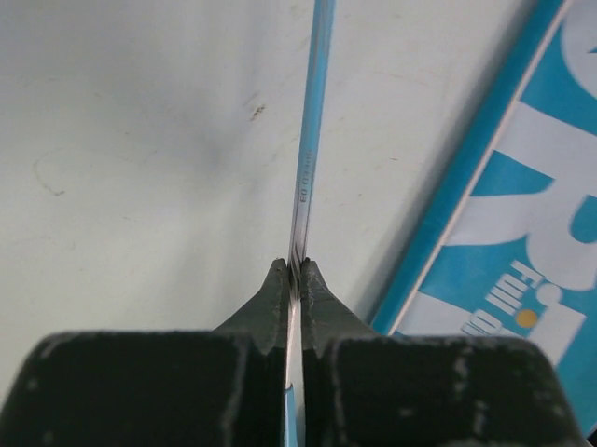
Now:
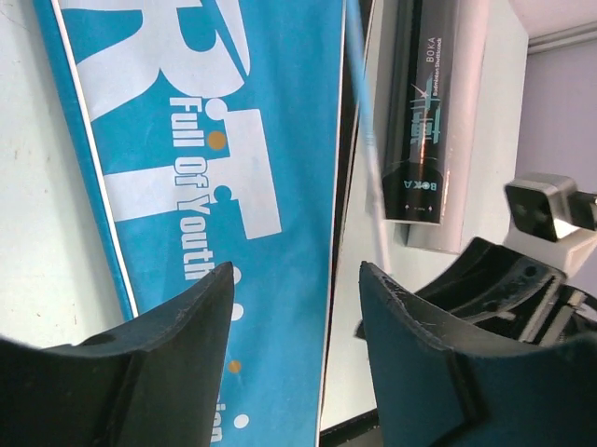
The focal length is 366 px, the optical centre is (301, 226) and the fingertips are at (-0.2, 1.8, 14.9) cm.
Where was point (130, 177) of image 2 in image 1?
[433, 303]
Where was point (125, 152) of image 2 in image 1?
[445, 282]
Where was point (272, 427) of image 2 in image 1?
out of view
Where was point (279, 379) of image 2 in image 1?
out of view
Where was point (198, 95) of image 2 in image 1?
[542, 274]
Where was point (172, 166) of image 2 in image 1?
[470, 313]
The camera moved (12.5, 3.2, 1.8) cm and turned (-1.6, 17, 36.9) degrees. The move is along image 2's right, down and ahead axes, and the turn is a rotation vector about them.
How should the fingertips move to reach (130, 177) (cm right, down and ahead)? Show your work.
Same point in image 1: (433, 303)
Lens distortion: small
Without the rotation = (433, 303) rotated by (1.6, -17, -36.9) degrees = (340, 233)
Parallax in x = 340 - 130 = 210 px
Pixels from centre = 340 - 301 = 39 px
Depth = (focal length * move right - pixels from centre * move ahead) / parallax = (366 * 12.5 - 39 * 1.8) / 210 = (4575 - 70.2) / 210 = 4504.8 / 210 = 21.5 cm
Right of the camera ≈ -10.2 cm
Down from the camera ≈ -2.9 cm
Offset = (right, down, depth) - fingertips = (-10.2, -2.9, 21.5) - (-0.2, 1.8, 14.9) = (-10.0, -4.7, 6.6) cm
Would closing now pinch that exact spot? no
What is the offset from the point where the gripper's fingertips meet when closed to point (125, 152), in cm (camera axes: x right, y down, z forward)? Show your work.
Same point in image 1: (445, 282)
Lens distortion: small
Without the rotation = (445, 282) rotated by (1.6, -17, -36.9) degrees = (337, 210)
Parallax in x = 337 - 125 = 212 px
Pixels from centre = 337 - 301 = 36 px
Depth = (focal length * move right - pixels from centre * move ahead) / parallax = (366 * 12.5 - 36 * 1.8) / 212 = (4575 - 64.8) / 212 = 4510.2 / 212 = 21.3 cm
Right of the camera ≈ -10.4 cm
Down from the camera ≈ -4.4 cm
Offset = (right, down, depth) - fingertips = (-10.4, -4.4, 21.3) - (-0.2, 1.8, 14.9) = (-10.2, -6.2, 6.4) cm
Would closing now pinch that exact spot? no
